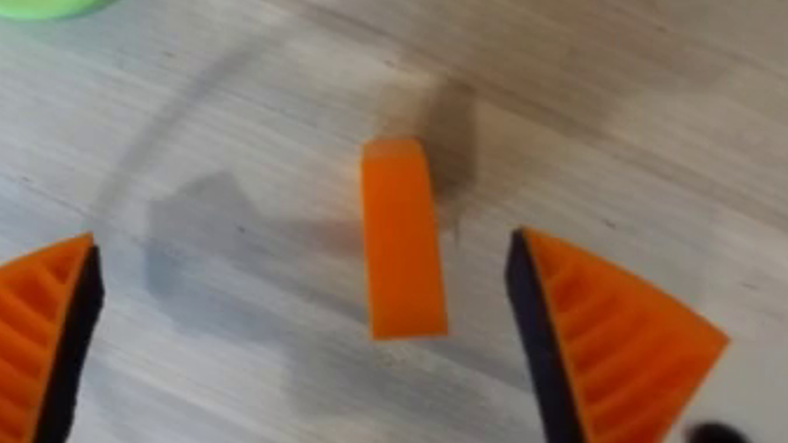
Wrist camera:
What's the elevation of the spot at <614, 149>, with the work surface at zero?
about 0.0 centimetres
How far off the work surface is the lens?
about 28.9 centimetres
